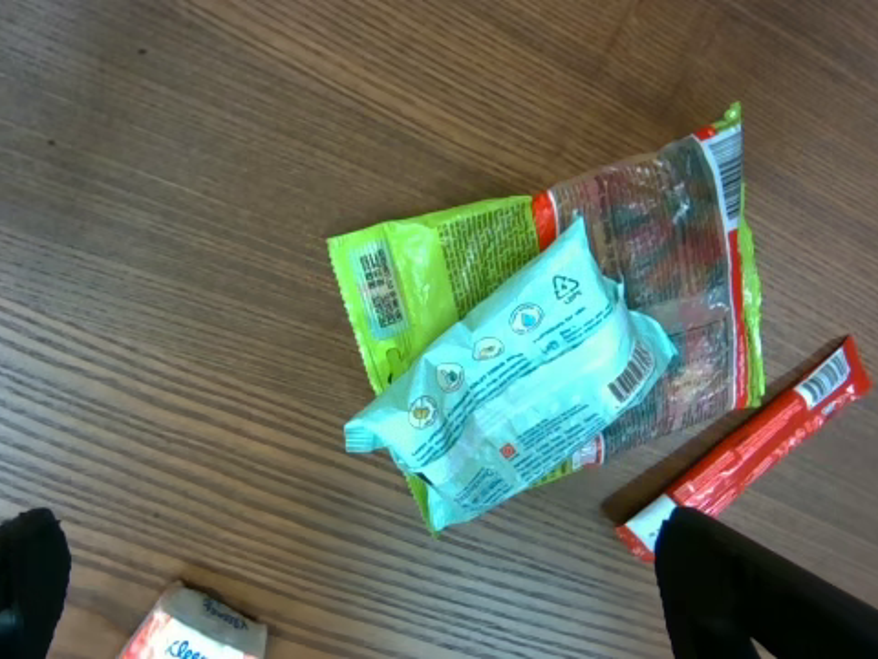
Which has fewer pixel columns between it and the image's right edge: the barcode at pixel (833, 372) or the green packet at pixel (419, 266)? -> the barcode
If a visual-servo error is the green packet at pixel (419, 266)'s pixel position minus the barcode at pixel (833, 372)'s, does the x part of that error point left or right? -> left
